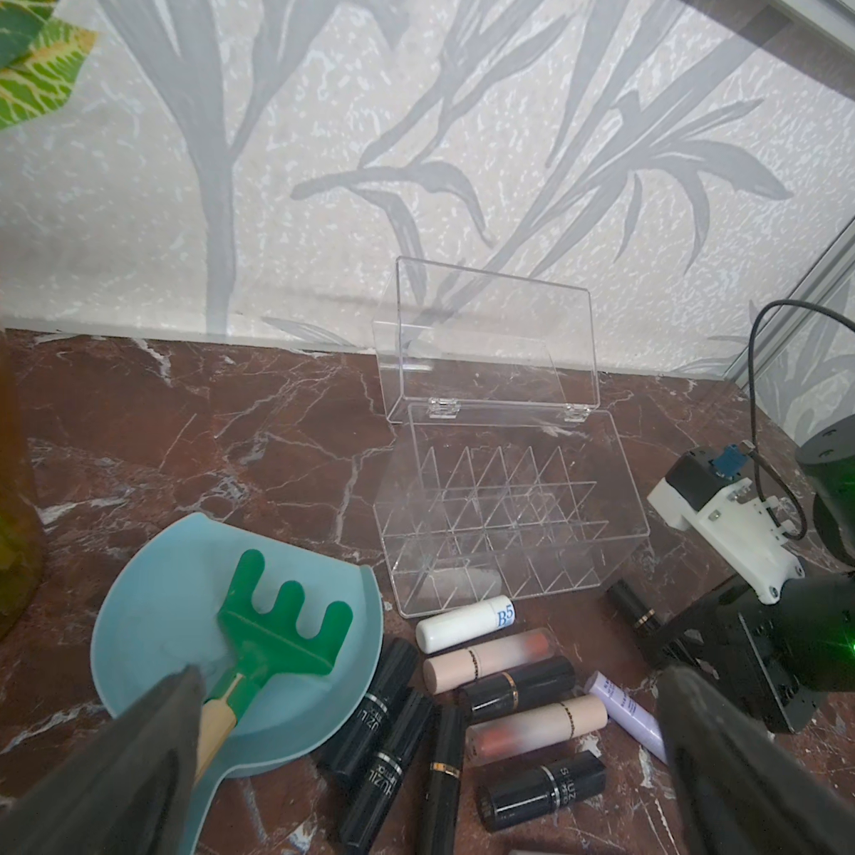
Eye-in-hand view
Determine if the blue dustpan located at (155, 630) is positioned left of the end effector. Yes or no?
Yes.
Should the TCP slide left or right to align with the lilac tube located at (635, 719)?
Right.
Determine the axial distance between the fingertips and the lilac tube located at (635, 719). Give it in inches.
5.1 in.
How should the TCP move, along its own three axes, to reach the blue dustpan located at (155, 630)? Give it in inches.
5.8 in left; 4.9 in down; 4.9 in forward.
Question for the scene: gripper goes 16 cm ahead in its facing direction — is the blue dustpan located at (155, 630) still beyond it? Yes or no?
No.
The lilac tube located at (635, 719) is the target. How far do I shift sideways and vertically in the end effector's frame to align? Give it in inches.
5.3 in right; 8.1 in down.
